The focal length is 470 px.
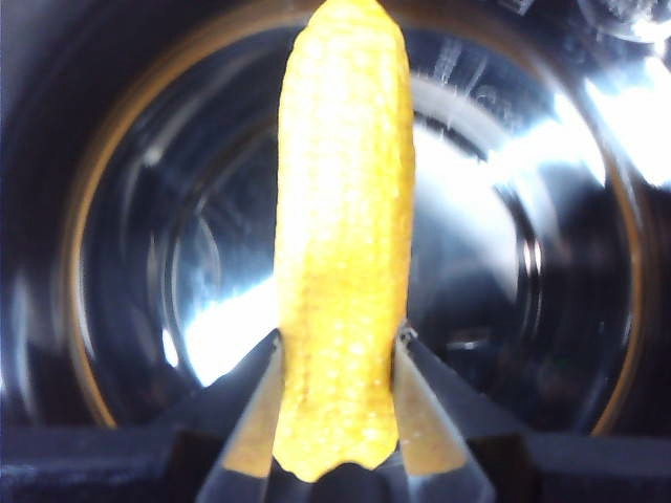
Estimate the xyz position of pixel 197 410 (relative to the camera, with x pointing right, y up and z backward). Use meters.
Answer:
(-0.027, -0.029, -0.086)

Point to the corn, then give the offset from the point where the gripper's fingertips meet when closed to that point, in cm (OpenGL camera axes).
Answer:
(345,241), offset (-0.1, 3.2, 1.1)

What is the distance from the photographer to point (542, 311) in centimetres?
19.9

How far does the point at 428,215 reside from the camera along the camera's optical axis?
0.198 m

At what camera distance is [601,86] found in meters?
0.147

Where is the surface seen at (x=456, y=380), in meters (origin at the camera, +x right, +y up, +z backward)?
(0.024, -0.028, -0.101)

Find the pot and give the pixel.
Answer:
(127, 263)

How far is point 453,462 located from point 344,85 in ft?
0.268

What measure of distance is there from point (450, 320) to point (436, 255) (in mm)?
28

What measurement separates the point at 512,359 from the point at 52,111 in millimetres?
187

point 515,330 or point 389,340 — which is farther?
point 515,330

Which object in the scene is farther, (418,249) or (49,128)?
(418,249)

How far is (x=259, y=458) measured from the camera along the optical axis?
0.330ft

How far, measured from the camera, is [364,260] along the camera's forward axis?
0.113m

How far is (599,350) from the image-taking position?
0.188 meters

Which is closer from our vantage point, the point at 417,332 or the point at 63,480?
the point at 63,480

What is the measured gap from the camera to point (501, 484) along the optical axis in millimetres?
66

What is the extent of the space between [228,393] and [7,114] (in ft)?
0.303

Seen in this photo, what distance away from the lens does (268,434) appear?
107 millimetres
